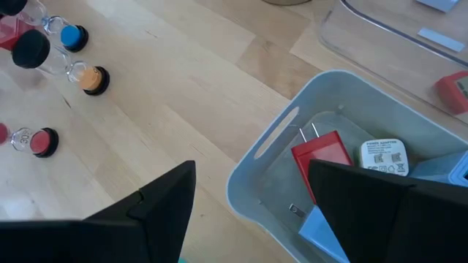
[request] In a 1x2 grid whose cells are indexed by increasing x, which cell contains the blue block at pixel column 321, row 226, column 0 or column 1? Return JSON.
[reply] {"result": "column 1"}
[request] Turn the image a quarter turn counterclockwise. Which of the white block at pixel column 381, row 155 or the blue block at pixel column 321, row 226 would then be further right? Return JSON.
[reply] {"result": "the blue block"}
[request] Want the blue block at pixel column 321, row 226 farther from the image centre? Push it from which side, left or right? Return JSON.
[reply] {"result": "left"}
